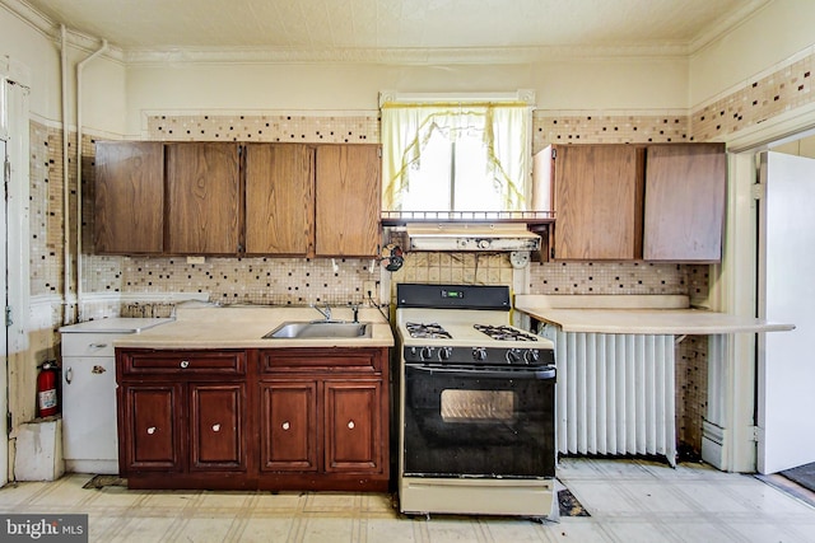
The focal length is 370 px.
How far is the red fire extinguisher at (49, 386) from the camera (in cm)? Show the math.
Edge pixels: (47, 360), (47, 417)
True size ≈ 35.3 cm
Size in pixels = 417 - 360 = 57 px
Distance = focal length × true size / size in pixels = 370 × 35.3 / 57 = 229.1 cm
